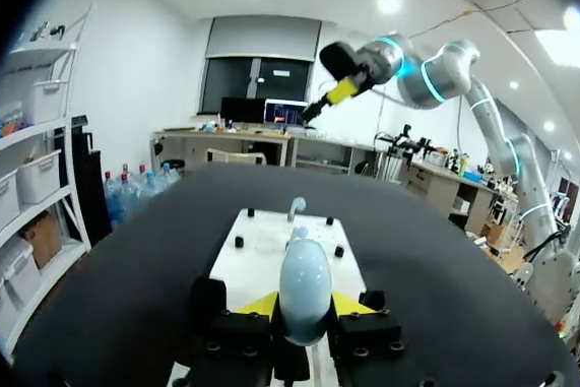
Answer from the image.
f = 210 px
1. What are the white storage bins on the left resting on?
The white storage bins are on the shelves of a white rack.
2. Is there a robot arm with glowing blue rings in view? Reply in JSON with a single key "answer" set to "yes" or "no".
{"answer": "yes"}
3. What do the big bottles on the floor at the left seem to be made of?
They seem to be made of clear bluish plastic.
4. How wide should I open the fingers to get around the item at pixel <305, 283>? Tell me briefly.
Just about 1 in.
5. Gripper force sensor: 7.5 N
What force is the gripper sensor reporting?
The gripper force sensor is reporting 7.5 N.
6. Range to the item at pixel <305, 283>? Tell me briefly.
I'd estimate 4 in.
